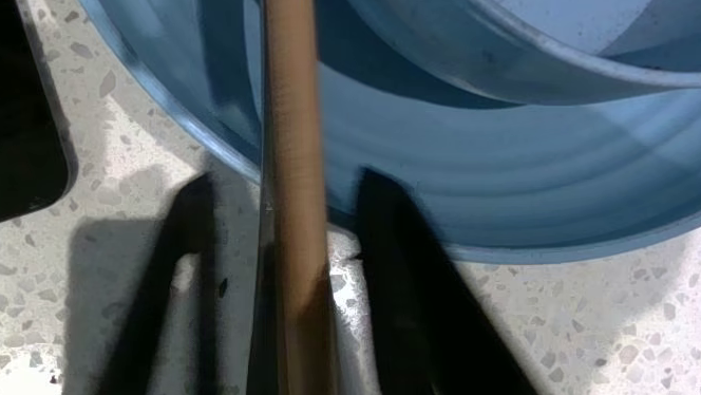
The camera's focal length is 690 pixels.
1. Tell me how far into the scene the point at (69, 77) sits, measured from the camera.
14.6 cm
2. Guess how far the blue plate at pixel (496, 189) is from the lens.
16.3 cm
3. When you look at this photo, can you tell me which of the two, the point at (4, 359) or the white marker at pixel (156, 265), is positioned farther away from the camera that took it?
No white marker visible
